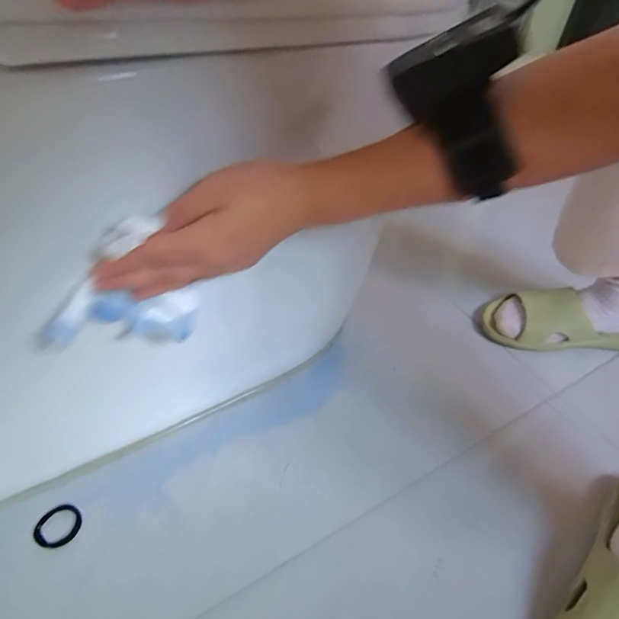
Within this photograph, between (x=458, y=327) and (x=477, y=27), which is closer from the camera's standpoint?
(x=477, y=27)

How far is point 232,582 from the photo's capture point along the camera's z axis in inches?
15.57

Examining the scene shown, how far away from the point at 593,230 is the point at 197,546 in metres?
0.58

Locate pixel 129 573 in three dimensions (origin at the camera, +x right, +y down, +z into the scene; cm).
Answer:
(-16.2, 23.8, 39.2)

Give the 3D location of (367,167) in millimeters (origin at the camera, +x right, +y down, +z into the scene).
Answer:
(36, -88, 271)

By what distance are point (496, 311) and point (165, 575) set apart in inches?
21.23

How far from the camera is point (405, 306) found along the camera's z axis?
67.8cm

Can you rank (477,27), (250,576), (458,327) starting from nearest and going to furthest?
1. (477,27)
2. (250,576)
3. (458,327)

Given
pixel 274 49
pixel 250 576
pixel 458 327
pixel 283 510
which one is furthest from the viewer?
pixel 458 327

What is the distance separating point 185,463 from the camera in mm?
468

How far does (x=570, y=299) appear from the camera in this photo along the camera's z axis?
2.004ft

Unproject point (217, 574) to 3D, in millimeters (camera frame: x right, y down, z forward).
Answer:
(-84, 243, 399)

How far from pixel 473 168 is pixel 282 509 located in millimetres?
366

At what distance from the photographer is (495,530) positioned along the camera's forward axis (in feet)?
1.47

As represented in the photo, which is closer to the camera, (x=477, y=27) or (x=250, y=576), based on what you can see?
(x=477, y=27)

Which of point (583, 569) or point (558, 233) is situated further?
point (558, 233)

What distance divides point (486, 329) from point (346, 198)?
441 mm

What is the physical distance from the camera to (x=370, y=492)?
46.3cm

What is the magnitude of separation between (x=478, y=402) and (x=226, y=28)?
501 millimetres

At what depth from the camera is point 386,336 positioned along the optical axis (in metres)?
0.64

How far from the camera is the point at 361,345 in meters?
0.62

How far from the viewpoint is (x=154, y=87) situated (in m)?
0.26

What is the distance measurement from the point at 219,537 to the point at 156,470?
0.10 meters
